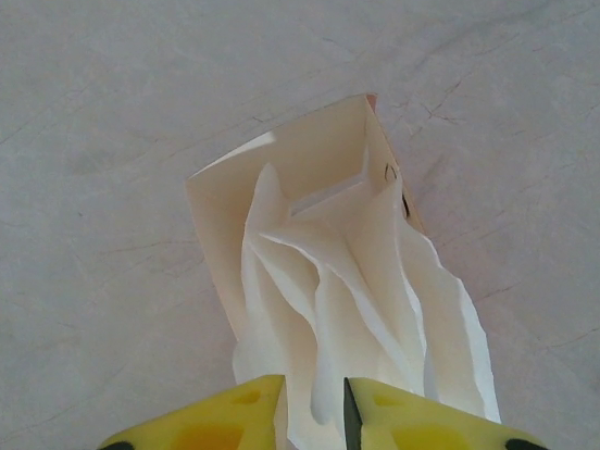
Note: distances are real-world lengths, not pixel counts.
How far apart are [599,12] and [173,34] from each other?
21.7cm

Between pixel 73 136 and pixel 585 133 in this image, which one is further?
pixel 73 136

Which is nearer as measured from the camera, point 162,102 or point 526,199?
point 526,199

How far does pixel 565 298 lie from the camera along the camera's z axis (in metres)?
0.197

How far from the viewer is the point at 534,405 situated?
194 millimetres

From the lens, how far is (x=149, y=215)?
0.222 m

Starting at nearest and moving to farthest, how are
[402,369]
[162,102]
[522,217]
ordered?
[402,369], [522,217], [162,102]

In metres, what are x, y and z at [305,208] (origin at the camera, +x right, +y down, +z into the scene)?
(0.003, -0.008, 0.214)

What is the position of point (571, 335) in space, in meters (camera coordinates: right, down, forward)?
(0.128, 0.052, 0.195)

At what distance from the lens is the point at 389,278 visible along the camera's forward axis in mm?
102

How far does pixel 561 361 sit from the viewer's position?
0.194 m

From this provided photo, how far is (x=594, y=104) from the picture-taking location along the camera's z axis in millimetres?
205

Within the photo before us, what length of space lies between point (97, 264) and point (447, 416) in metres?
0.201

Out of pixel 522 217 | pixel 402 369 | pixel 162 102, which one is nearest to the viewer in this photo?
pixel 402 369

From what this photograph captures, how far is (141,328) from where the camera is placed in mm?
217

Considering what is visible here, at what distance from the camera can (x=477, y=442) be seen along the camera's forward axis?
0.201 ft

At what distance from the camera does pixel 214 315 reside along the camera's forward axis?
21.4 cm

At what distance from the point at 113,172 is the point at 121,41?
0.071 meters

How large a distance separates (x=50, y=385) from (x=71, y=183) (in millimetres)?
106

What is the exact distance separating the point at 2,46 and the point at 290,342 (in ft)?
0.806

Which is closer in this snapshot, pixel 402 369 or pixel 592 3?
pixel 402 369

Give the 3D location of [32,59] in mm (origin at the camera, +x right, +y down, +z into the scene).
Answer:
(-147, -91, 238)

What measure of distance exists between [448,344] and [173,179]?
6.50 inches
